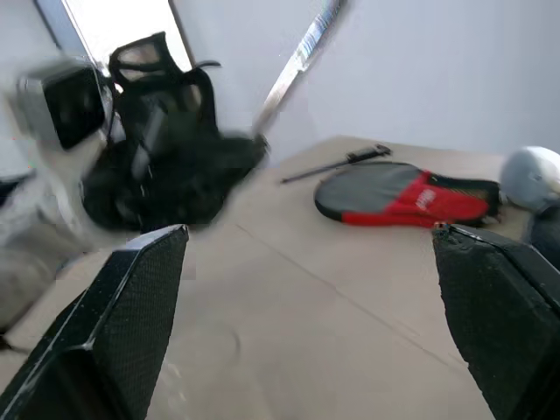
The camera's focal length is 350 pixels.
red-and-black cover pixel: (403, 197)
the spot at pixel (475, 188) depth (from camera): 45.3 cm
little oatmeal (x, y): Not in the image
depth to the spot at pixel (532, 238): 34.4 cm
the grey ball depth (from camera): 39.0 cm
